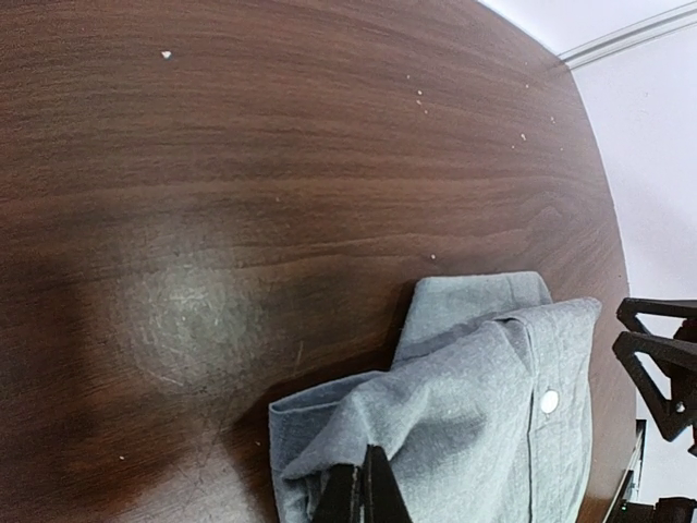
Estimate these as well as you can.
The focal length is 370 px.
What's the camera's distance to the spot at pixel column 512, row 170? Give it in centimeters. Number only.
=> 25.7
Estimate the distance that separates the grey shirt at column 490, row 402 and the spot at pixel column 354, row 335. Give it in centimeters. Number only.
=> 6.4
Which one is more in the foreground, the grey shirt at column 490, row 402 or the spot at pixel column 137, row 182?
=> spot at pixel column 137, row 182
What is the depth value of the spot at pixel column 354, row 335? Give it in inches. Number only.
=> 5.9
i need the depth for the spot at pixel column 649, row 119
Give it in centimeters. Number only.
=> 43.9
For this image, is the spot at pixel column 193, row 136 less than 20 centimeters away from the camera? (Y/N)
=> Y.
